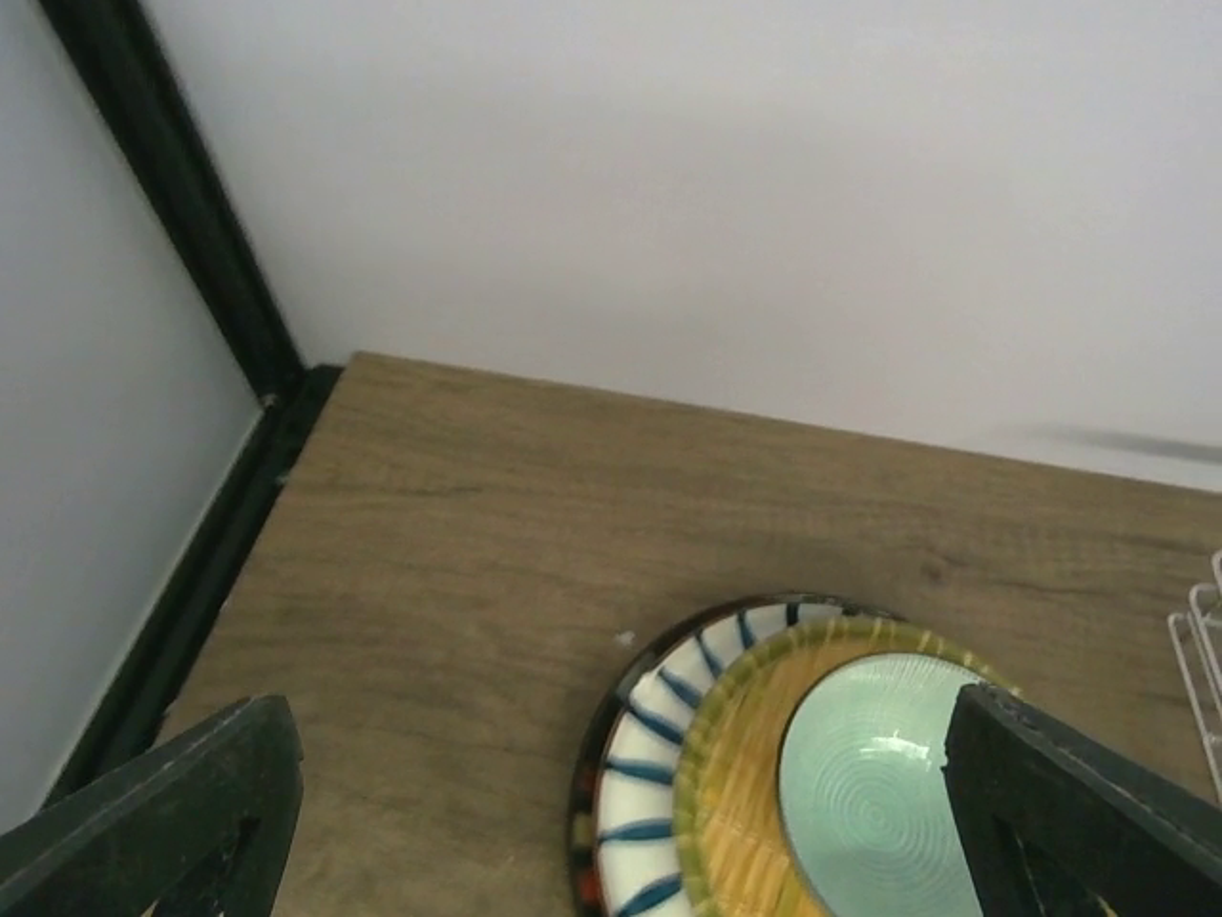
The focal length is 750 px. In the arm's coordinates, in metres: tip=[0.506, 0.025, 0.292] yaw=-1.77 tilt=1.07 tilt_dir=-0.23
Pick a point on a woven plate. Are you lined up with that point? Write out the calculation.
Woven plate: pixel (736, 864)
Where the gripper would land if it went straight down: below the picture
Error right in the picture ≈ 0.056 m
Error up in the picture ≈ 0.019 m
Picture right, in the arm's axes = (cos(yaw), sin(yaw)) = (cos(-1.77), sin(-1.77)) = (-0.198, -0.980)
Picture up, in the arm's axes = (-sin(yaw), cos(yaw)) = (0.980, -0.198)
Move = error right · picture right + error up · picture up = 0.056 · (-0.198, -0.980) + 0.019 · (0.980, -0.198) = (0.008, -0.059) m
Target = tip + move = (0.506, 0.025) + (0.008, -0.059) = (0.514, -0.034) m
Length of the move = √(0.008² + (-0.059)²) = 0.060 m
Lined up (within 0.02 m)? 0.060 ≥ 0.02, so no
